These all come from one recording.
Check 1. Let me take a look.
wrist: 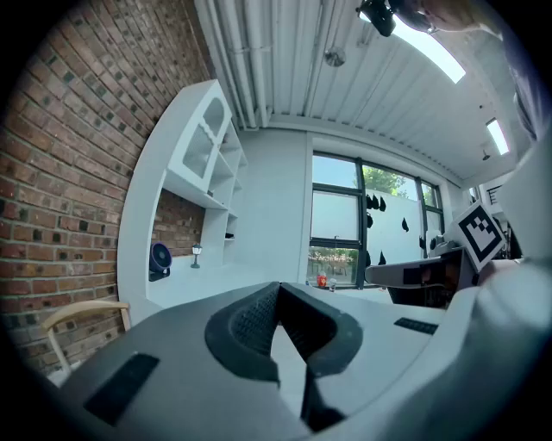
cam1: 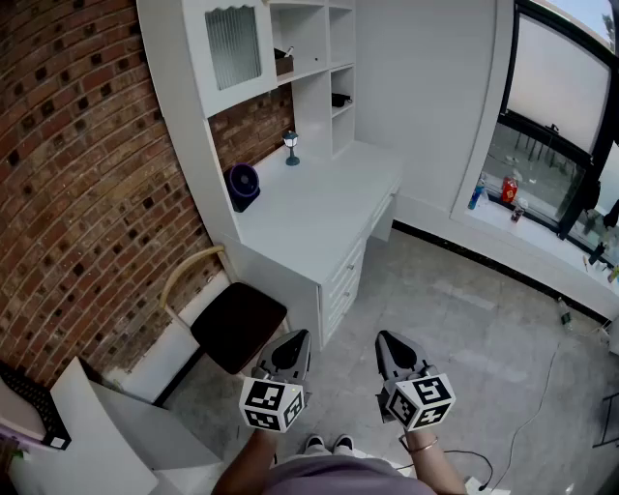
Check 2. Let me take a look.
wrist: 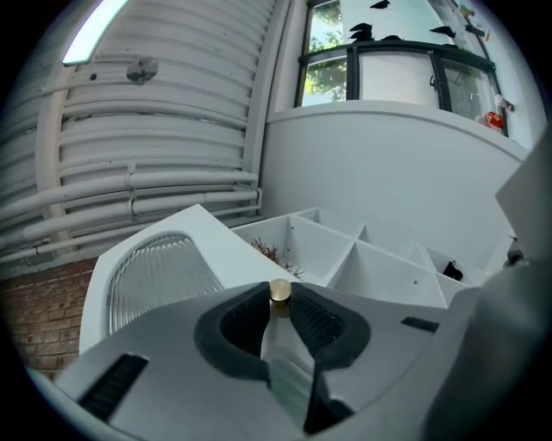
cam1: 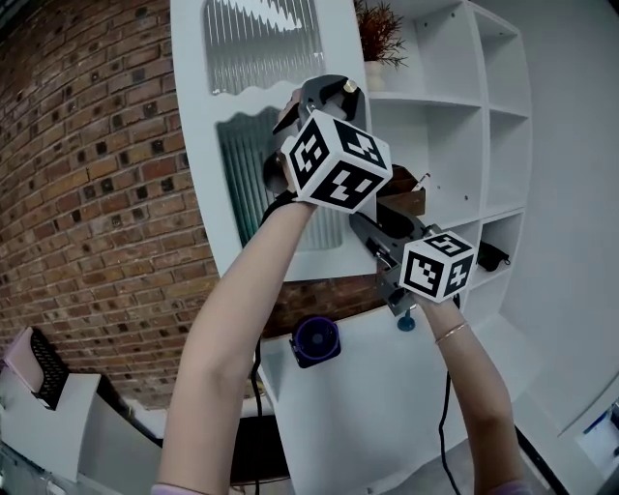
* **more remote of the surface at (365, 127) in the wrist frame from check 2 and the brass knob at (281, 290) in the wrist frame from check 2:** The surface at (365, 127) in the wrist frame from check 2
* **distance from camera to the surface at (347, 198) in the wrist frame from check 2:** 2.8 feet
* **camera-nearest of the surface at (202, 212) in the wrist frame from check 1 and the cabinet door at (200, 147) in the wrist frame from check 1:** The cabinet door at (200, 147) in the wrist frame from check 1
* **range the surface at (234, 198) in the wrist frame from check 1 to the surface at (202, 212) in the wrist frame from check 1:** 1.2 feet
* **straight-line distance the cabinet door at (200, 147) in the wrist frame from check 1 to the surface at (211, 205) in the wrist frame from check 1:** 1.6 feet
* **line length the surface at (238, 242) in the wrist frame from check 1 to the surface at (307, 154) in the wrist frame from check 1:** 4.9 feet
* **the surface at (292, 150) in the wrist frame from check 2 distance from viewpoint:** 3.6 feet
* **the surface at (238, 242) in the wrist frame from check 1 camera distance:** 4.8 feet
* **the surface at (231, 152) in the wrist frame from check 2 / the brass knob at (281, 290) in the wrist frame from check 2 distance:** 5.0 feet
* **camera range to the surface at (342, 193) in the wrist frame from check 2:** 2.8 feet
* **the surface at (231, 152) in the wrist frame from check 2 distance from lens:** 4.3 feet
